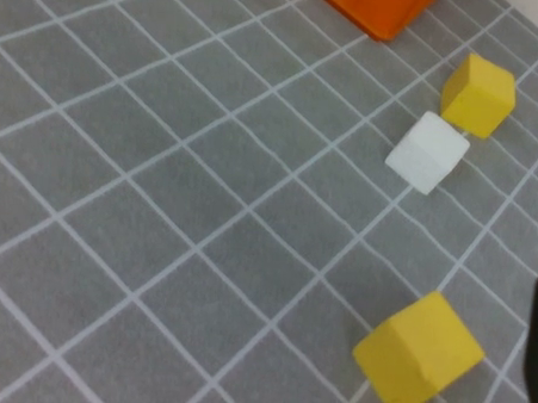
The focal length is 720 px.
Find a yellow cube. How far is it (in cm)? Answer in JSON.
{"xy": [478, 93], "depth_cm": 45.8}
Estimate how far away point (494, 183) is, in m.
0.457
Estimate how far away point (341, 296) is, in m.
0.345
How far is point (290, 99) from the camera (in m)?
0.424
